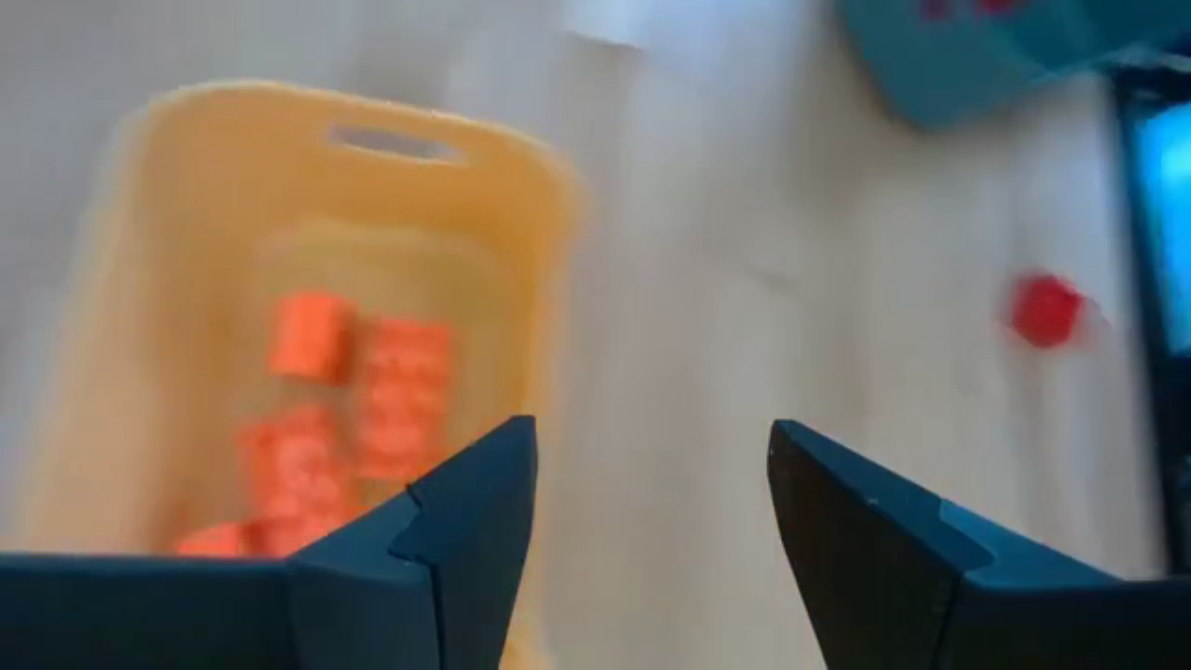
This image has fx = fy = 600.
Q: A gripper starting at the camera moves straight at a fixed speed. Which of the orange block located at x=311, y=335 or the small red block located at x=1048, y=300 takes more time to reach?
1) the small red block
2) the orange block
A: 1
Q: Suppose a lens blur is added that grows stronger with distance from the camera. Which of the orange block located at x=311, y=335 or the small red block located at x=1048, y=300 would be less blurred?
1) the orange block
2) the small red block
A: 1
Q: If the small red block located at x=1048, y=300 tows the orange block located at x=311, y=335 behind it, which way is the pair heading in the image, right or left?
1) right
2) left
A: 1
